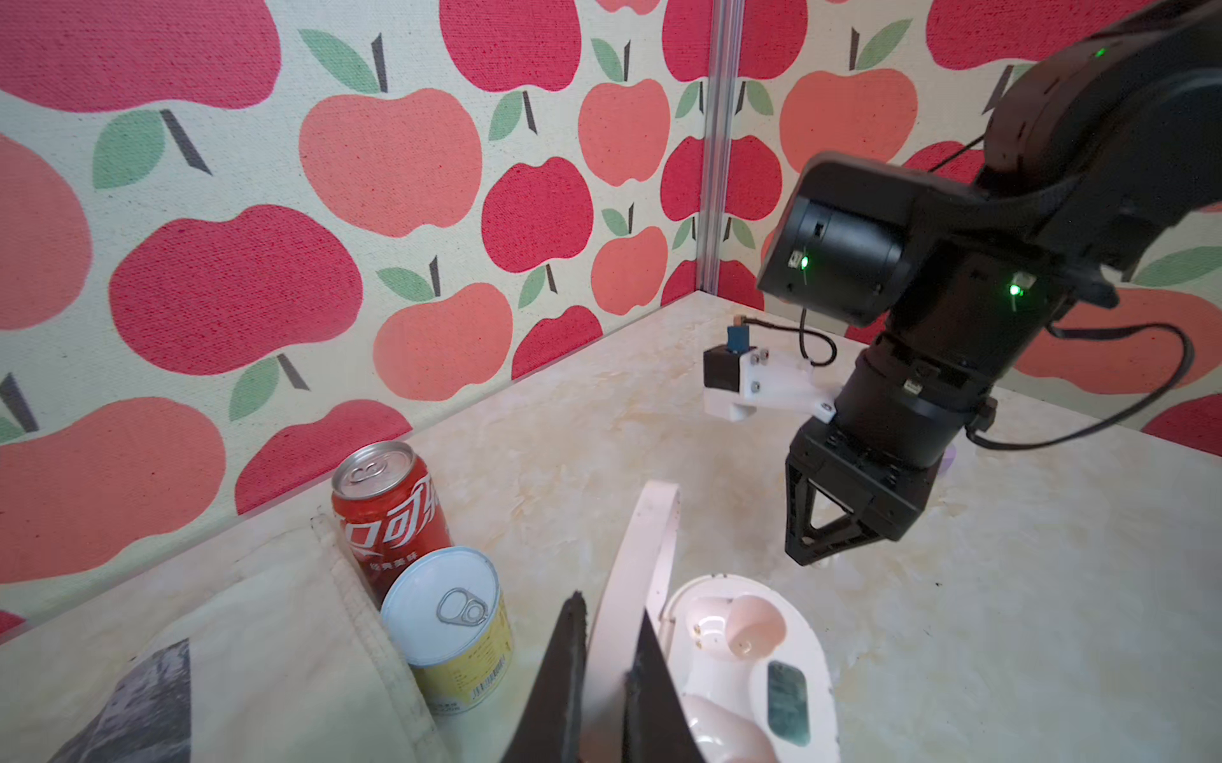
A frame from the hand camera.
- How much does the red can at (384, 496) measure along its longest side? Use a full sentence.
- From one end to the other, the red can at (384, 496) is roughly 8.5 cm.
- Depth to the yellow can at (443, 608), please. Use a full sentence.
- The yellow can at (443, 608) has a depth from the camera of 27.3 cm.
